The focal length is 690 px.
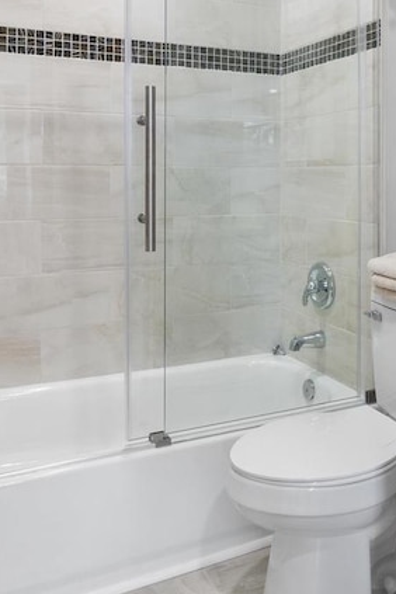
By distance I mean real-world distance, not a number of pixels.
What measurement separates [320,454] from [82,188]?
1440 mm

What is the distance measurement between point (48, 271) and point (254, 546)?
1.23m

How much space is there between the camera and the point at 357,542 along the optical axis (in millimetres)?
1817

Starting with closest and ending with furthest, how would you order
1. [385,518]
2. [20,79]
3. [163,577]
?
[385,518], [163,577], [20,79]

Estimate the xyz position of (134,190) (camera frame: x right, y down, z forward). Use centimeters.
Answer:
(-19, -34, 216)

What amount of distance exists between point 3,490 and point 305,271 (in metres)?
1.11

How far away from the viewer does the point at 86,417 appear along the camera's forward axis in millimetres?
2791

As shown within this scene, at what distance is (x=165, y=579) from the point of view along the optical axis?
2.19 meters

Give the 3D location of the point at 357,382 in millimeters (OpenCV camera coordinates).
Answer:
(551, 287, 2397)

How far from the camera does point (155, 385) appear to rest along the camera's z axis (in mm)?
2238

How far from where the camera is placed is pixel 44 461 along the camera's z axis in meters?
2.70

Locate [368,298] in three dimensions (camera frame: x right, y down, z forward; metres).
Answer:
(0.60, 0.00, 2.40)

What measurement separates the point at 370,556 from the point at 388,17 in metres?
1.68

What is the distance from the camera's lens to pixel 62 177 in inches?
106

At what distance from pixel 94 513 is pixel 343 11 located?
1.76 metres

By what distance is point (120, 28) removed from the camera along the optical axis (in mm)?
2698

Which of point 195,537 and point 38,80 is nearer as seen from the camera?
point 195,537

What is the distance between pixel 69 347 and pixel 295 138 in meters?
1.21

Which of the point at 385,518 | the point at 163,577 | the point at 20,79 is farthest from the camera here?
the point at 20,79

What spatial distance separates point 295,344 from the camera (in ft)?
7.82

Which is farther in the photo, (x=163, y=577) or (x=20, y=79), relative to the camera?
(x=20, y=79)

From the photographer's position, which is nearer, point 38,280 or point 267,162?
point 267,162

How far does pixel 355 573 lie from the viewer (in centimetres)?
183
